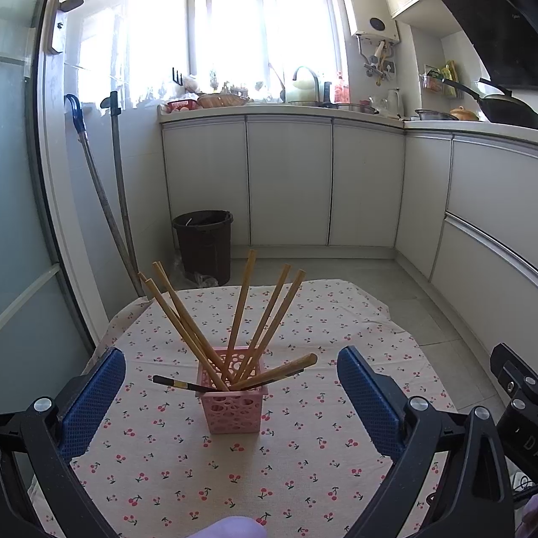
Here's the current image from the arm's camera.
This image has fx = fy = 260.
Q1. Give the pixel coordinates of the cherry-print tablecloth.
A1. (275, 467)

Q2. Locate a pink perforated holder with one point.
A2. (233, 399)

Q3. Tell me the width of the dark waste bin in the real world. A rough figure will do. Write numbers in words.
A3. twenty-two centimetres

